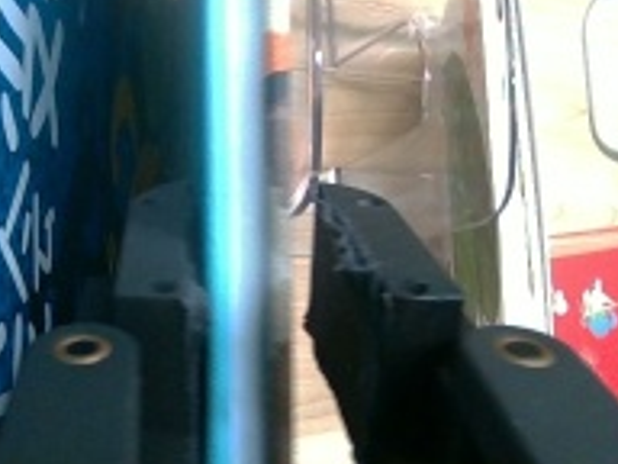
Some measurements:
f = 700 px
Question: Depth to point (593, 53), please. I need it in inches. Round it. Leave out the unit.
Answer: 13

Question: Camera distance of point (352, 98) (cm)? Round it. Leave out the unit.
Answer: 39

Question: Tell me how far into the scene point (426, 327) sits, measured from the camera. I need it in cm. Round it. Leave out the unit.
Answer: 8

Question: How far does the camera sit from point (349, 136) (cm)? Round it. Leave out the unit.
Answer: 39

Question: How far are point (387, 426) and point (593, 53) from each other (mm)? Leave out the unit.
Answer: 298

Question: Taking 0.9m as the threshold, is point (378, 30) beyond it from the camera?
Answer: no

